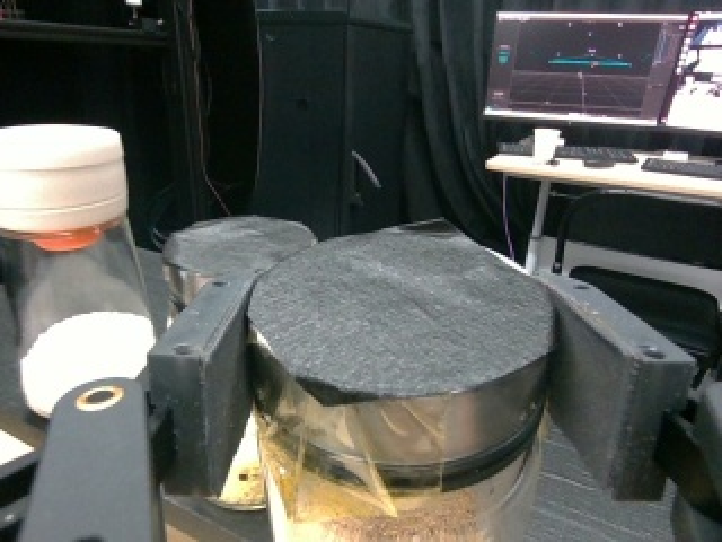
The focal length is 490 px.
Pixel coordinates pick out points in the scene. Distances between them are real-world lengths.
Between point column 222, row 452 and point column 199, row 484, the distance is five millimetres.
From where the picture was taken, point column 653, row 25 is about one thousand five hundred seventy millimetres away.
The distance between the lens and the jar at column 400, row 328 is sixty-nine millimetres.
